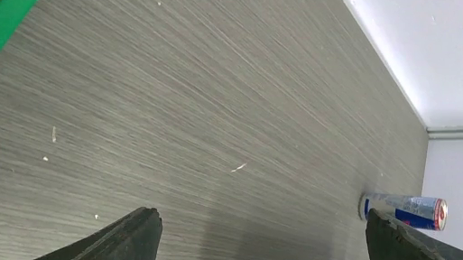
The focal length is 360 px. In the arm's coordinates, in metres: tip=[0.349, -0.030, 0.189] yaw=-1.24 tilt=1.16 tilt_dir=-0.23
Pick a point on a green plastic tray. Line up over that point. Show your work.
Green plastic tray: at (4, 6)
Spot straight below the gripper: (80, 197)
Error right in the image ≈ -0.064 m
Error up in the image ≈ 0.098 m
Image right, in the arm's axes = (cos(yaw), sin(yaw)) = (cos(-1.24), sin(-1.24)) = (0.325, -0.946)
Image up, in the arm's axes = (-sin(yaw), cos(yaw)) = (0.946, 0.325)
Move = error right · image right + error up · image up = -0.064 · (0.325, -0.946) + 0.098 · (0.946, 0.325) = (0.072, 0.092) m
New position = tip + move = (0.349, -0.030) + (0.072, 0.092) = (0.421, 0.062) m
Distance to move = √(0.072² + 0.092²) = 0.117 m
Already lined up (within 0.02 m)? 0.117 ≥ 0.02, so no
